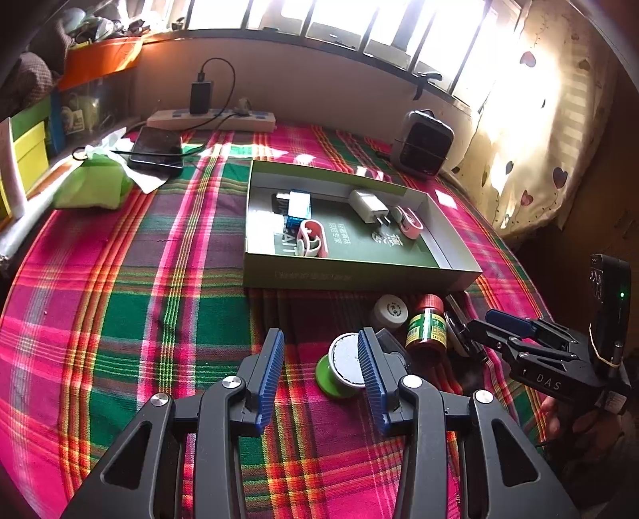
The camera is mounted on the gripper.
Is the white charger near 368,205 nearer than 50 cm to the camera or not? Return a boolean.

true

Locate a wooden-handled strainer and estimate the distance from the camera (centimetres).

I don't see the wooden-handled strainer anywhere in the frame.

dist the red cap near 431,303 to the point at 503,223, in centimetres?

57.1 cm

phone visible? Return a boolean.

true

